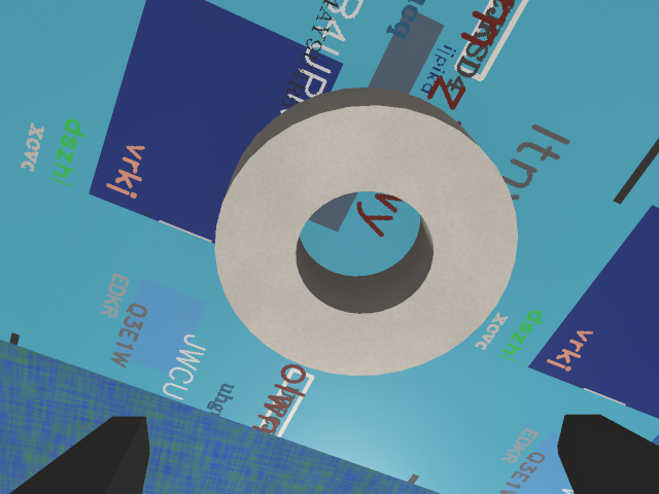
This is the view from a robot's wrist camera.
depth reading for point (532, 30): 5.4 inches
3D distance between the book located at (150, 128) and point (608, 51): 4.3 inches
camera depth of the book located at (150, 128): 5.7 inches
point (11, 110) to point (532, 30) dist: 4.9 inches
